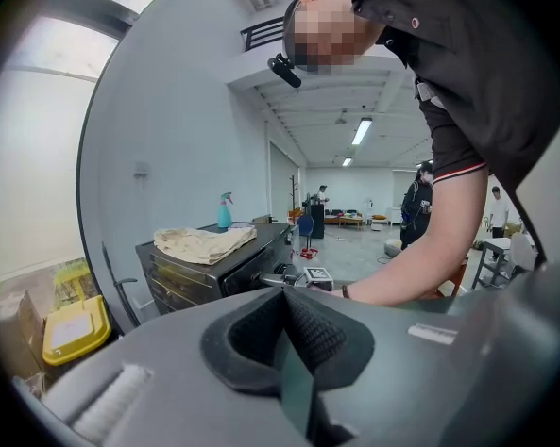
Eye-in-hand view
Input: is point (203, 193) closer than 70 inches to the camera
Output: Yes
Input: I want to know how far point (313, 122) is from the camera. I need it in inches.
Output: 100.8 inches
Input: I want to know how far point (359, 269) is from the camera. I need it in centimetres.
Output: 233.4 centimetres
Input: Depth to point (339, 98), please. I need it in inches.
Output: 66.6 inches
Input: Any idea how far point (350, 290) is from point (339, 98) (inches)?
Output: 105.8 inches
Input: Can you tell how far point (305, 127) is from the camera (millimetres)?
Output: 2817 millimetres
